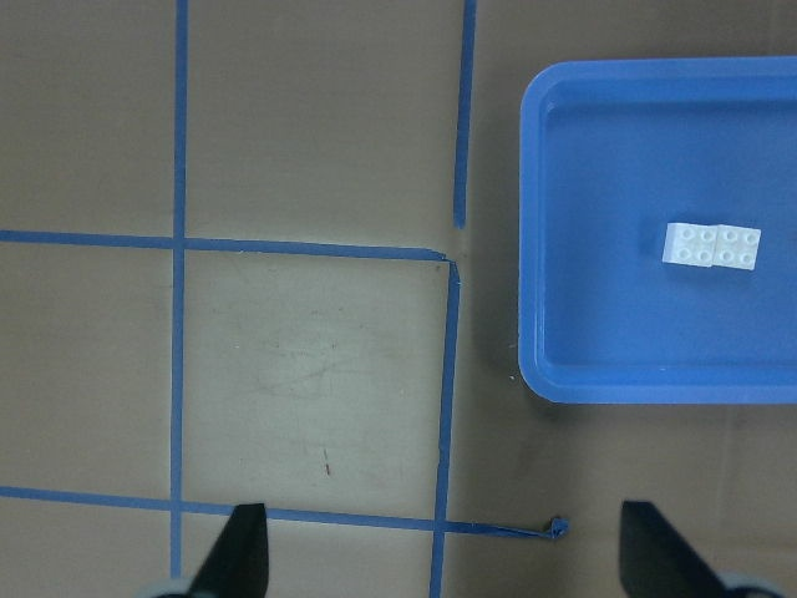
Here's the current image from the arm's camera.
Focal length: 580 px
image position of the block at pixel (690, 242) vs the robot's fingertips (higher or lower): higher
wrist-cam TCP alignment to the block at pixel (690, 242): 8.5 in right, then 2.8 in up
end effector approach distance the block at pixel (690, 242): 11.9 in
